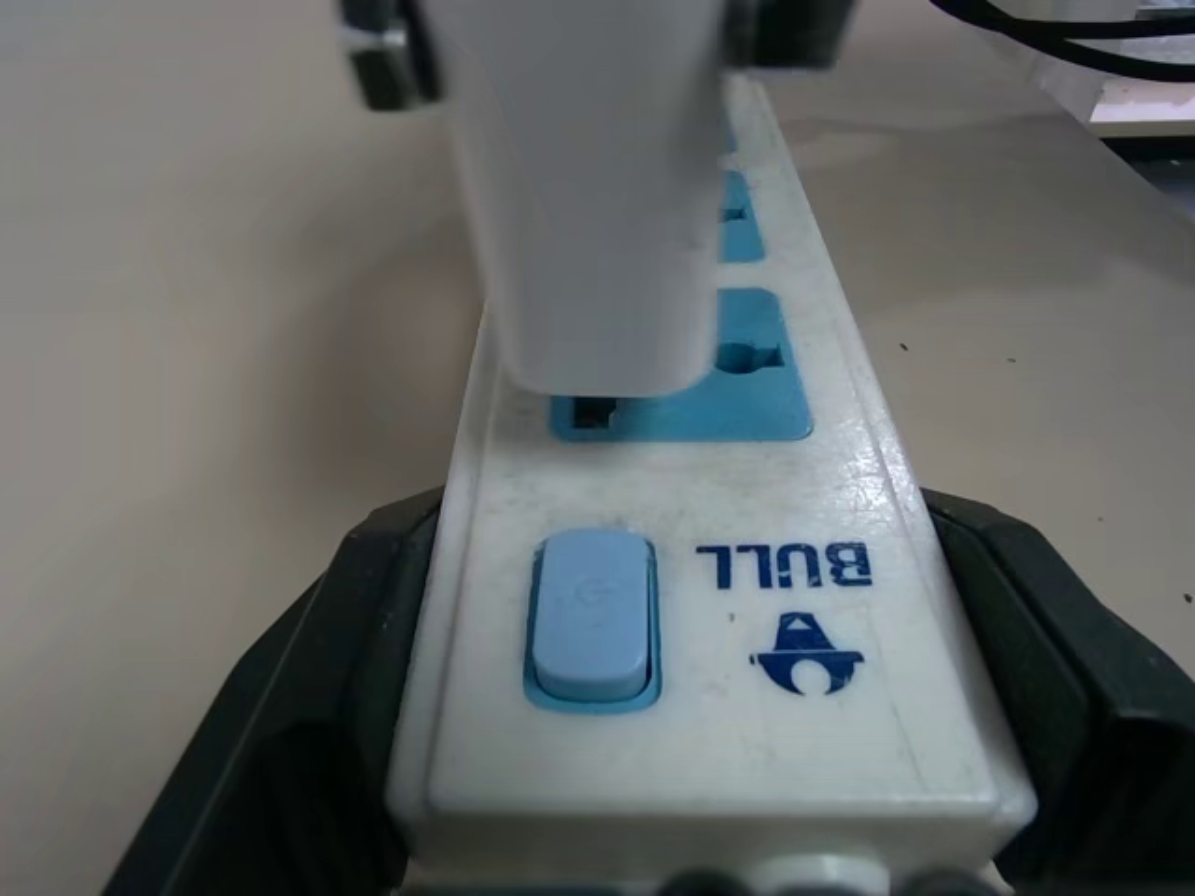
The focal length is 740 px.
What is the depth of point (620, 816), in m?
0.063
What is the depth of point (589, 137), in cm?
6.1
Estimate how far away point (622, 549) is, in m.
0.075
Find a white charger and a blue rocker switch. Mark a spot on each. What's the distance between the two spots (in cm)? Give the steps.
White charger: at (589, 189), depth ≈ 6.3 cm
Blue rocker switch: at (592, 618), depth ≈ 7.0 cm
Gap across the image ≈ 3.8 cm
Depth gap = 7.0 − 6.3 = 0.7 cm
Straight-line distance = √(gap across the image² + depth gap²) = √(3.8² + 0.7²) = 3.9 cm
